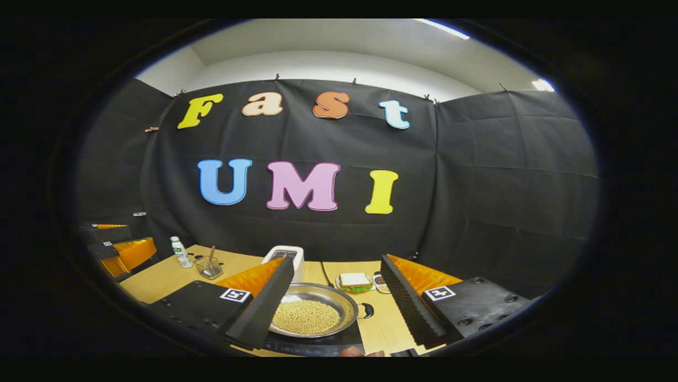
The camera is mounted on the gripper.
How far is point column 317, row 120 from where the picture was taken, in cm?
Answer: 78.7 centimeters
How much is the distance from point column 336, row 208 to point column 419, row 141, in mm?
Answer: 659 millimeters
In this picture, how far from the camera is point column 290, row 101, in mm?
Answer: 757 millimeters
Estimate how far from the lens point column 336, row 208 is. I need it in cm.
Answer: 83.8 centimeters
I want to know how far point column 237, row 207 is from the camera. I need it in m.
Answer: 0.767 meters
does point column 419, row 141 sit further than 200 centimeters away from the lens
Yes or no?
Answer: no
